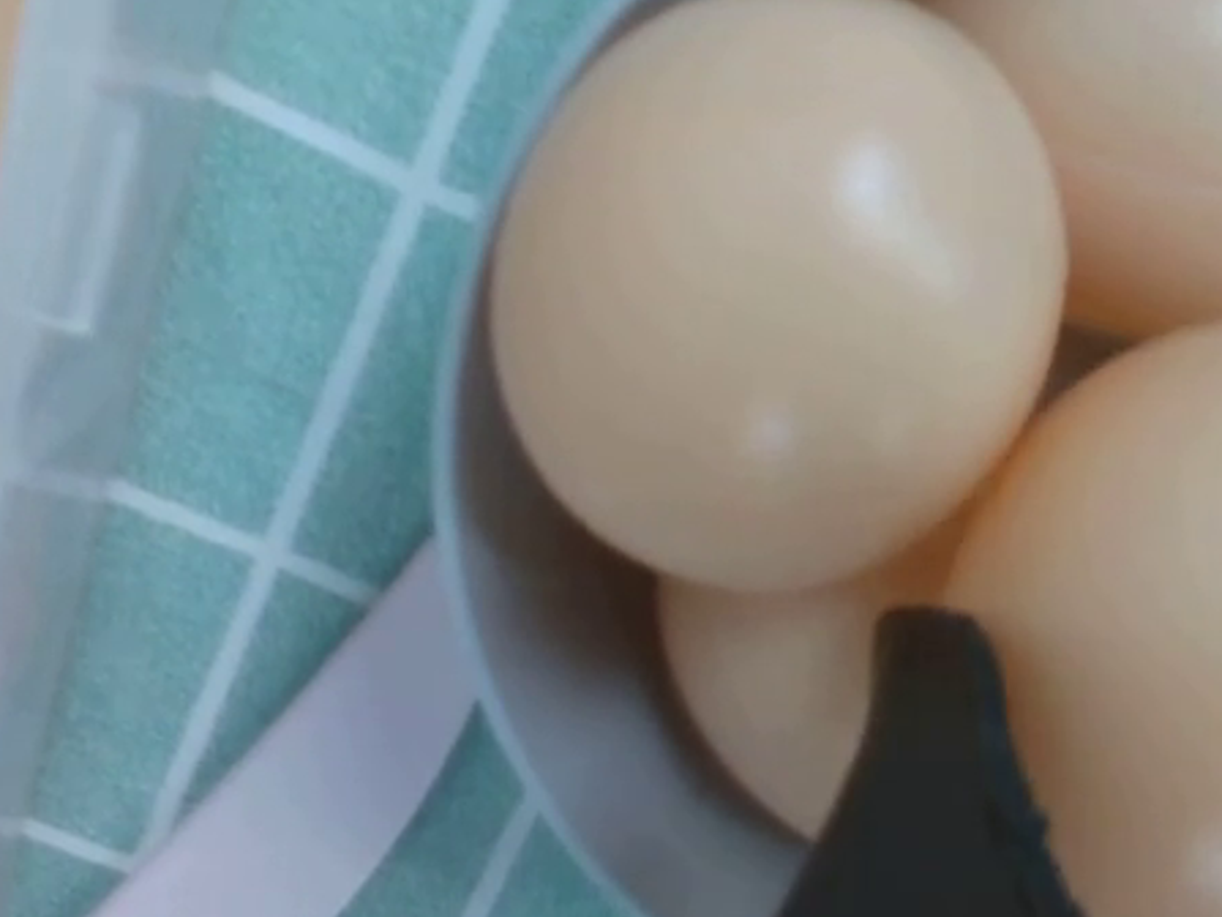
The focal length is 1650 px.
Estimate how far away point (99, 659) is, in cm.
20.0
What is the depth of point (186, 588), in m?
0.20
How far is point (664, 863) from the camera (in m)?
0.16
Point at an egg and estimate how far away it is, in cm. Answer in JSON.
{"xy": [786, 274], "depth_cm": 11.1}
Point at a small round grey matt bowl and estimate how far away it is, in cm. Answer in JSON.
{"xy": [538, 659], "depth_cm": 15.1}
